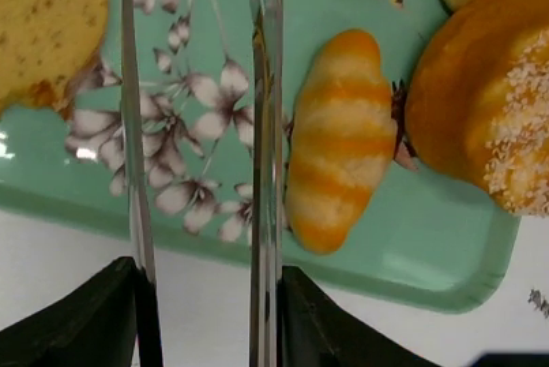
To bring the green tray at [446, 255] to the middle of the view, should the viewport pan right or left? Right
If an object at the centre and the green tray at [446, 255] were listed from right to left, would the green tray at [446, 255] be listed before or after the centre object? Before
